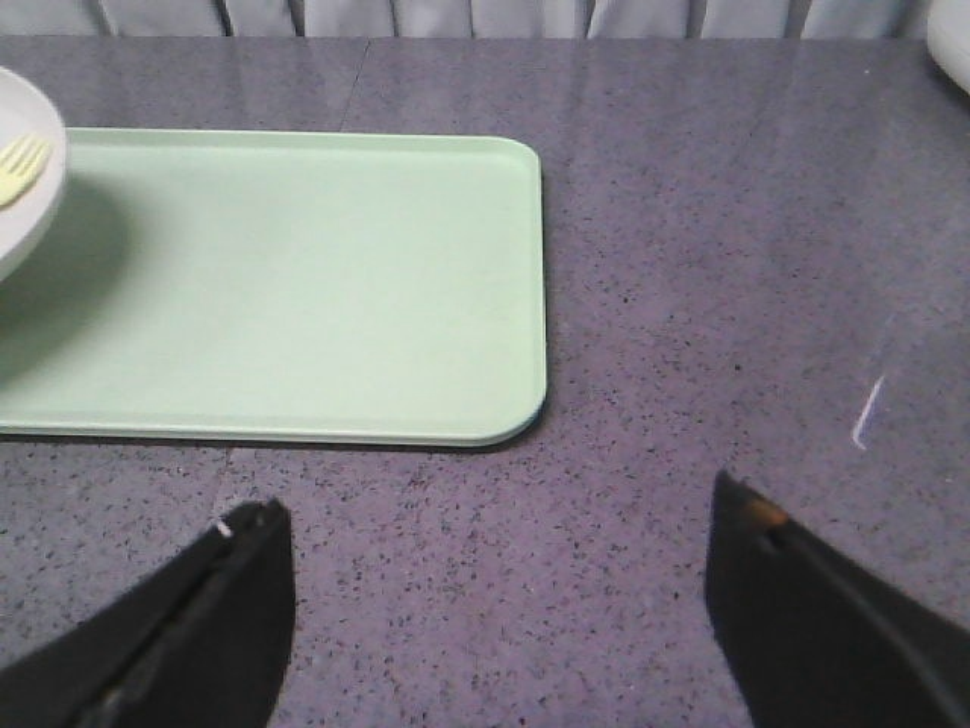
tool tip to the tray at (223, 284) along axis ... 30 cm.
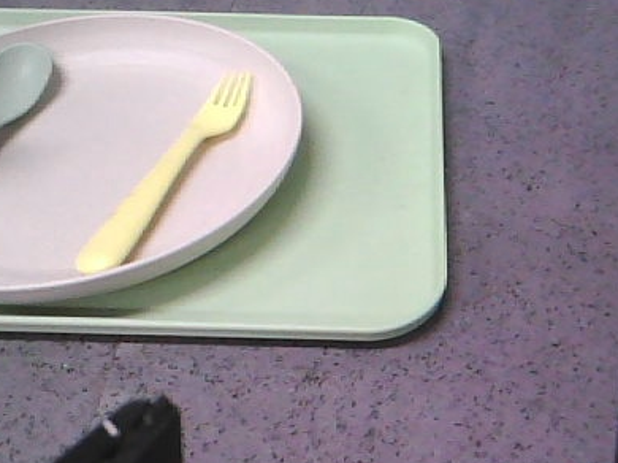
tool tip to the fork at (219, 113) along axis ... 34 cm.
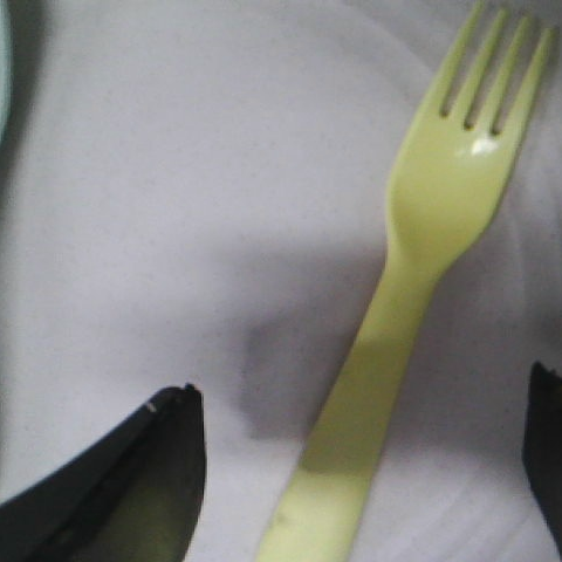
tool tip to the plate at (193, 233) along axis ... 4 cm.
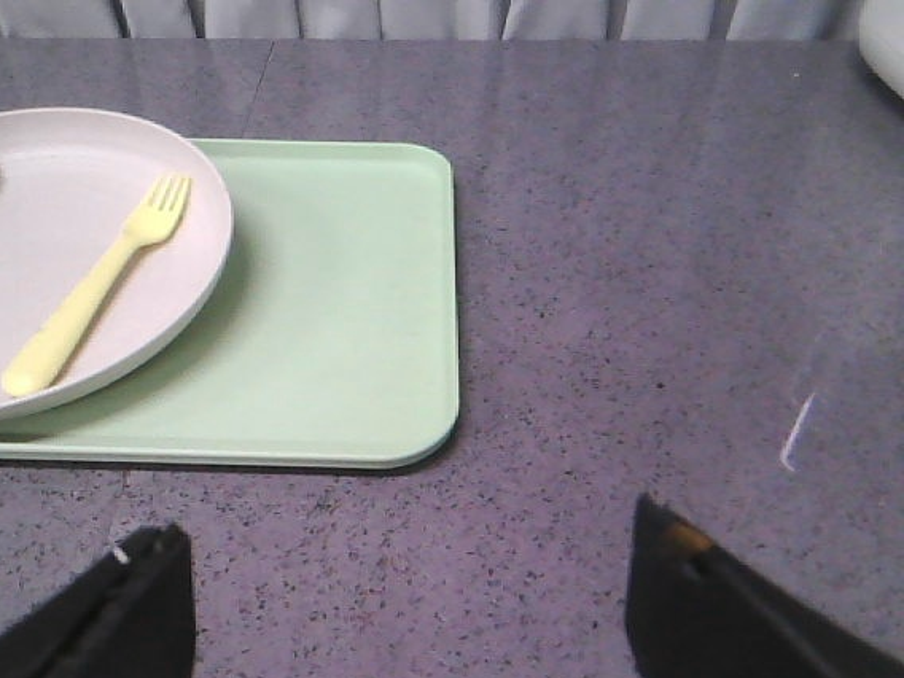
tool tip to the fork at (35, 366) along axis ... 25 cm.
